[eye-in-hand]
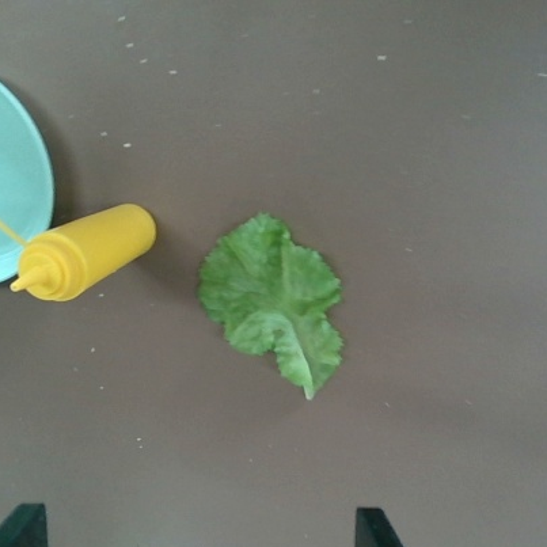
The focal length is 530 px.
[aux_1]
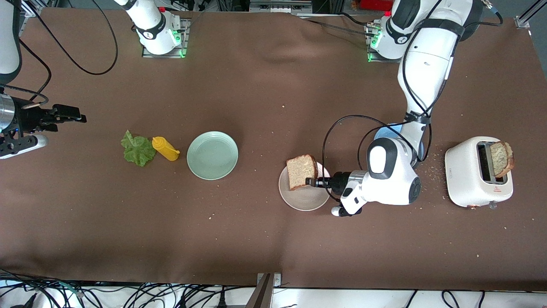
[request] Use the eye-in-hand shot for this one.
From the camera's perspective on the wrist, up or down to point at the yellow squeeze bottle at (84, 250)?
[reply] up
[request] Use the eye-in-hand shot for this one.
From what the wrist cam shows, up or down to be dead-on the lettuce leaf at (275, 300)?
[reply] up
